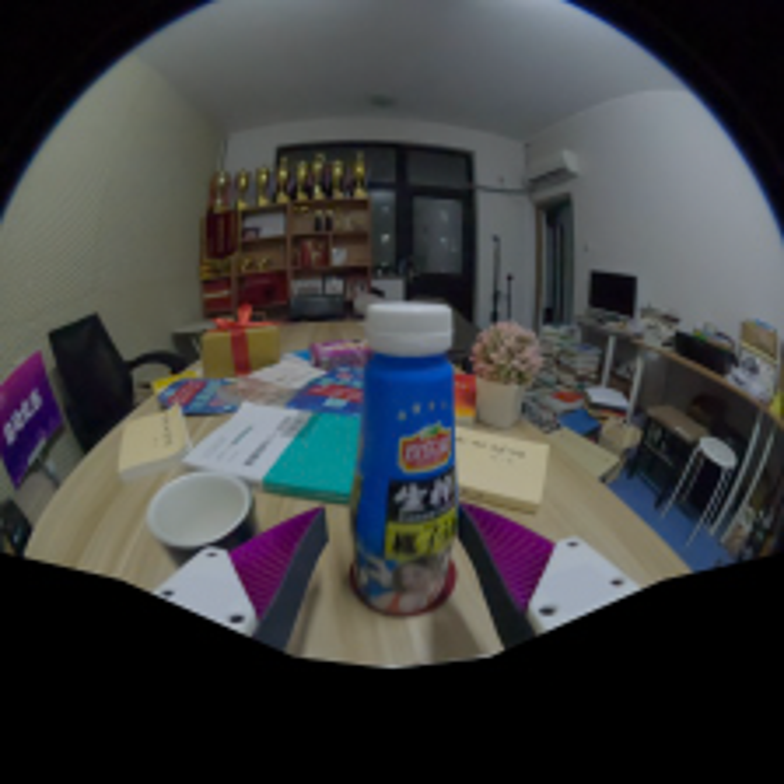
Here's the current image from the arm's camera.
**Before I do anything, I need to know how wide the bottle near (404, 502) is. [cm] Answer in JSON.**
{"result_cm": 4.2}

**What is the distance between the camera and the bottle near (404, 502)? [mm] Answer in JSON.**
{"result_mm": 135}

